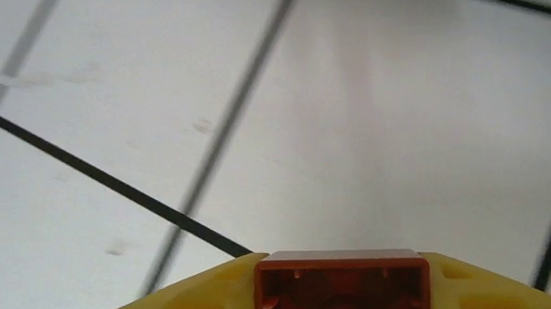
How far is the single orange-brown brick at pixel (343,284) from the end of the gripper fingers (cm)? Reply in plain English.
roughly 1.8 cm
